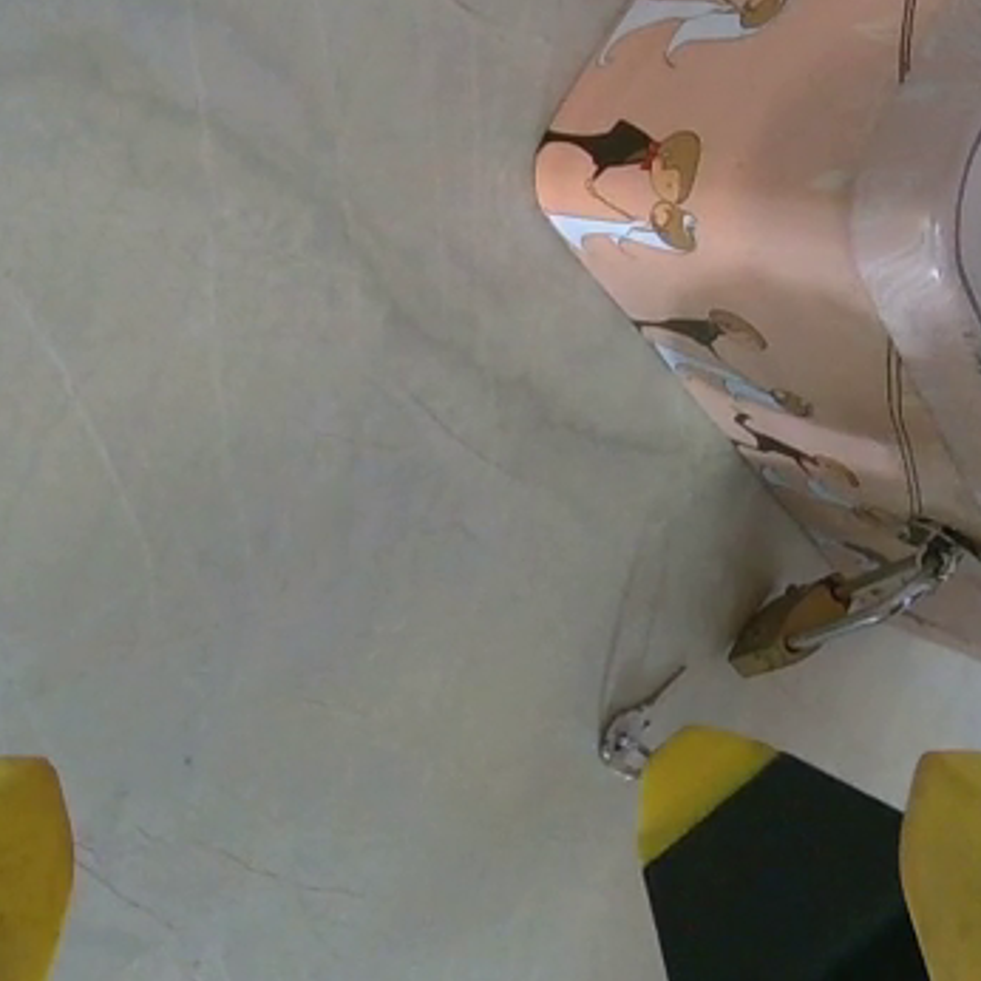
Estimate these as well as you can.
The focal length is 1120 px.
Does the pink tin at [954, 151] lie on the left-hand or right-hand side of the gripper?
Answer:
right
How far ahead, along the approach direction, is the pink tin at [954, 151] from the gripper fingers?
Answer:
88 mm
